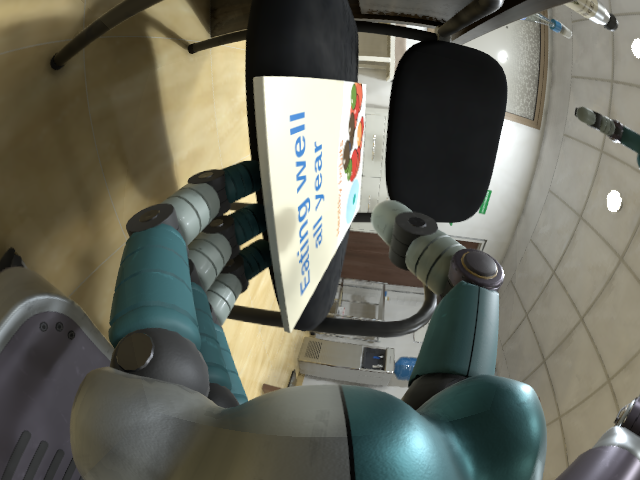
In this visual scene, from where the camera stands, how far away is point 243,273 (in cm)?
19.4

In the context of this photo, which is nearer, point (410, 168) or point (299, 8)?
point (299, 8)

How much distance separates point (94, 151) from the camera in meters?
0.324

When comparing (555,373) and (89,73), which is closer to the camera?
(89,73)

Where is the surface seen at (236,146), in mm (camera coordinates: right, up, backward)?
(-318, 356, -875)

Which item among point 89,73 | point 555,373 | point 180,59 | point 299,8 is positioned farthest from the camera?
point 555,373

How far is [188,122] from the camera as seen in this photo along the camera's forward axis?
0.588 m

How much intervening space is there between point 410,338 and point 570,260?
81.16 inches

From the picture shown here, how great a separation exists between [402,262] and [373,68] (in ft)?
7.916

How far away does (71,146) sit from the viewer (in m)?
0.268

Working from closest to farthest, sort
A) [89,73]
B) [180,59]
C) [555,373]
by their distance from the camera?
1. [89,73]
2. [180,59]
3. [555,373]

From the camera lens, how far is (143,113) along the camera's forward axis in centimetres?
42.4

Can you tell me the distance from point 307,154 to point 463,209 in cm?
58.7

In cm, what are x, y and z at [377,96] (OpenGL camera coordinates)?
(54.2, 135.3, -206.1)

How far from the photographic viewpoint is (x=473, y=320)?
0.091 metres

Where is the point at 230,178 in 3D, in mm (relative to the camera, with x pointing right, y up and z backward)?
(-59, 40, -155)

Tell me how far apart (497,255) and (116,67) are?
11.900 ft

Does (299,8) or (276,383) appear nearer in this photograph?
(299,8)

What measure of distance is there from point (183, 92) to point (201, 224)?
640 mm

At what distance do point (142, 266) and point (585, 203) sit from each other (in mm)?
2557

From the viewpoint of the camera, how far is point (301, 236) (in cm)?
20.5

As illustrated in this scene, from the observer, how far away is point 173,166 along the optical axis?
1.869ft

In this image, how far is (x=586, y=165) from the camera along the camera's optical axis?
1.178 metres
